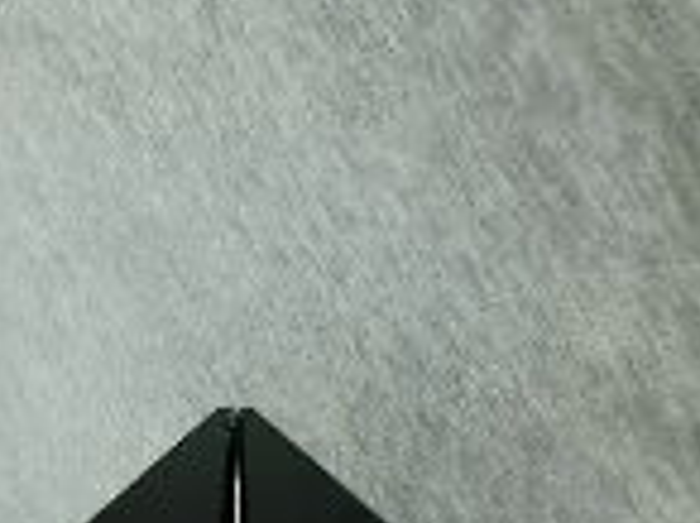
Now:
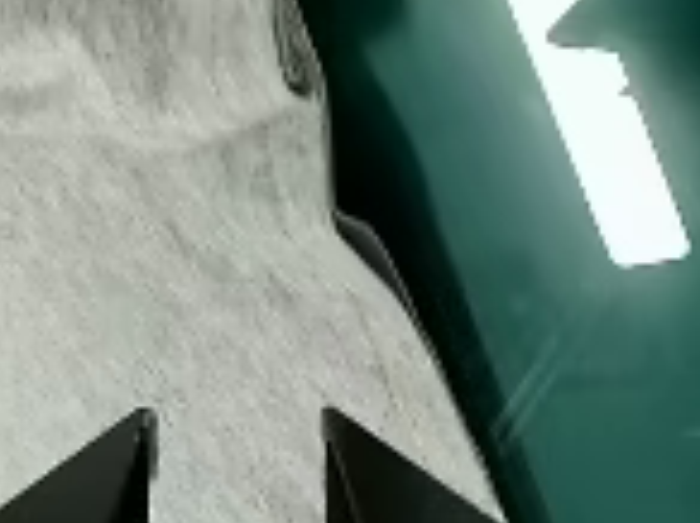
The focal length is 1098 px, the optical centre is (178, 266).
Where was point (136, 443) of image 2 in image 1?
on the gripper
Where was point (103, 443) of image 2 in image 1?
on the gripper
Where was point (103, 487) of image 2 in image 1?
on the gripper
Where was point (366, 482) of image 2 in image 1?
on the gripper
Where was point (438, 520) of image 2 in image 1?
on the gripper
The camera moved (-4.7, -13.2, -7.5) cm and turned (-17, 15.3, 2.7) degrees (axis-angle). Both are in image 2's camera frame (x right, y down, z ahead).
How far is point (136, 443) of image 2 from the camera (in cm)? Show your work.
In image 1: it moves with the camera, so can't triangulate
Depth ≈ 15.0 cm
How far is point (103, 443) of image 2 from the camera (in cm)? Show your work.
In image 1: it moves with the camera, so can't triangulate
Depth ≈ 15.0 cm
